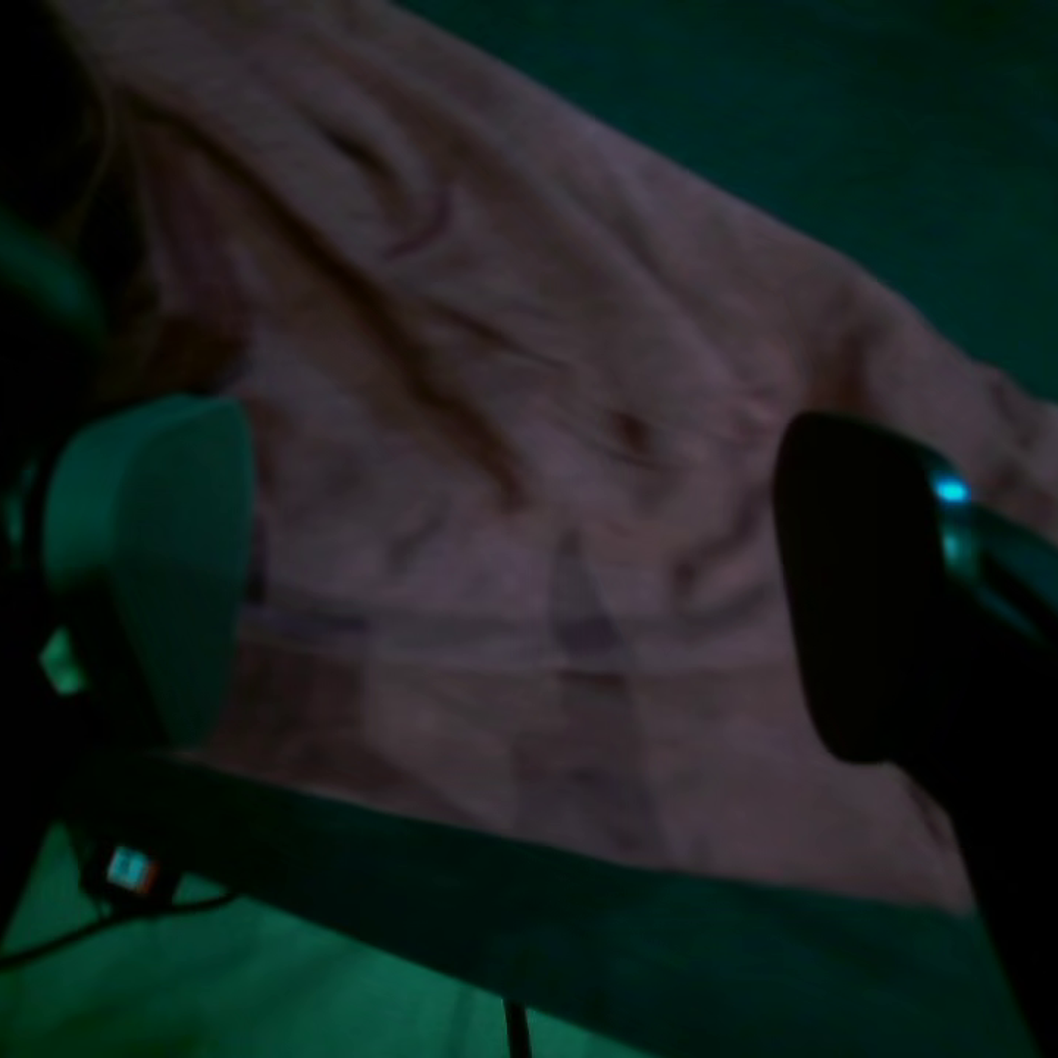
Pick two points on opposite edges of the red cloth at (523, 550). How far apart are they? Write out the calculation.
True size ≈ 18.3 cm
Endpoints: (455, 823), (626, 140)
Size in pixels = sqrt((626 - 455)^2 + (823 - 140)^2) = 704 px
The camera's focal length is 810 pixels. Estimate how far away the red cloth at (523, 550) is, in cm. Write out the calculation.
Depth = focal length * true size / size in pixels = 810 * 18.3 / 704 = 21.1 cm
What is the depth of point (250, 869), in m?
0.216
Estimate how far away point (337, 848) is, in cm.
21.7
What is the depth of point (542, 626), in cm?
20.8
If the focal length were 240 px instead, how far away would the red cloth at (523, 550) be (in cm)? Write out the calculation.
Depth = focal length * true size / size in pixels = 240 * 18.3 / 704 = 6.2 cm
